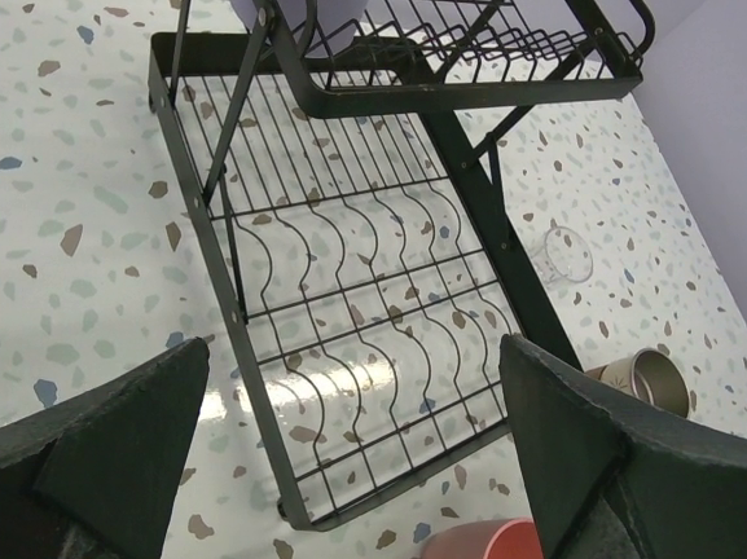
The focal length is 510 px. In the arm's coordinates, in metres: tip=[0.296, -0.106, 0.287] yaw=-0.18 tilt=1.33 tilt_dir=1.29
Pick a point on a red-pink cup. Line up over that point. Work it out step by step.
Red-pink cup: at (496, 535)
Where the gripper would land: (221, 446)
Error right in the image ≈ 0.166 m
Error up in the image ≈ -0.058 m
Image right, in the arm's axes = (cos(yaw), sin(yaw)) = (cos(-0.18), sin(-0.18)) = (0.984, -0.179)
Image up, in the arm's axes = (-sin(yaw), cos(yaw)) = (0.179, 0.984)
Move = error right * image right + error up * image up = 0.166 * (0.984, -0.179) + (-0.058) * (0.179, 0.984) = (0.153, -0.087) m
New position = tip + move = (0.296, -0.106) + (0.153, -0.087) = (0.449, -0.193) m
Length of the move = sqrt(0.153^2 + (-0.087)^2) = 0.176 m
Lined up before the move (within 0.02 m)? 0.176 >= 0.02, so no
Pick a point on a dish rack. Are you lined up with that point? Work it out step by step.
Dish rack: at (372, 274)
Where the gripper would land: (221, 446)
Error right in the image ≈ 0.120 m
Error up in the image ≈ 0.162 m
Image right, in the arm's axes = (cos(yaw), sin(yaw)) = (cos(-0.18), sin(-0.18)) = (0.984, -0.179)
Image up, in the arm's axes = (-sin(yaw), cos(yaw)) = (0.179, 0.984)
Move = error right * image right + error up * image up = 0.120 * (0.984, -0.179) + 0.162 * (0.179, 0.984) = (0.147, 0.138) m
New position = tip + move = (0.296, -0.106) + (0.147, 0.138) = (0.443, 0.032) m
Length of the move = sqrt(0.147^2 + 0.138^2) = 0.202 m
Lined up (within 0.02 m)? 0.202 >= 0.02, so no
